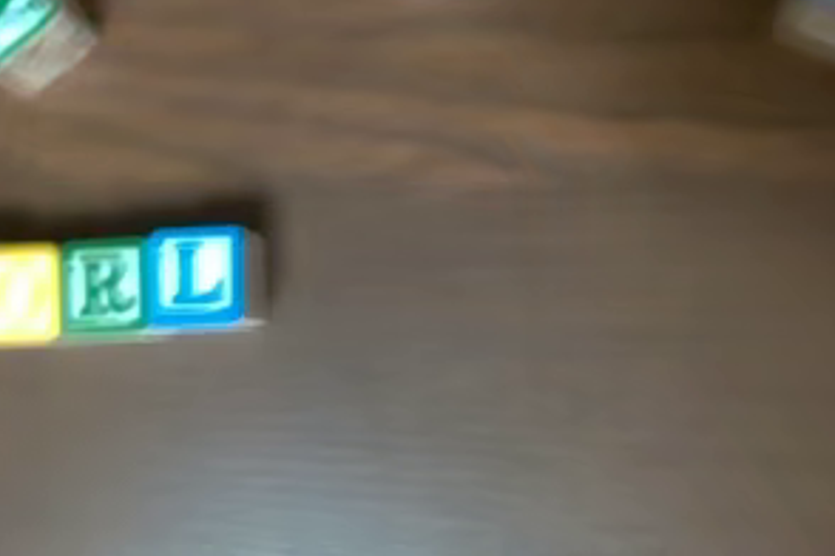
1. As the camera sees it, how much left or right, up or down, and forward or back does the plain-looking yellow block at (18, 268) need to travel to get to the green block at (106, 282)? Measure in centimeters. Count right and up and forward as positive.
(3.0, -0.5, -0.6)
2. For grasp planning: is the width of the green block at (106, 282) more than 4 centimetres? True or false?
False
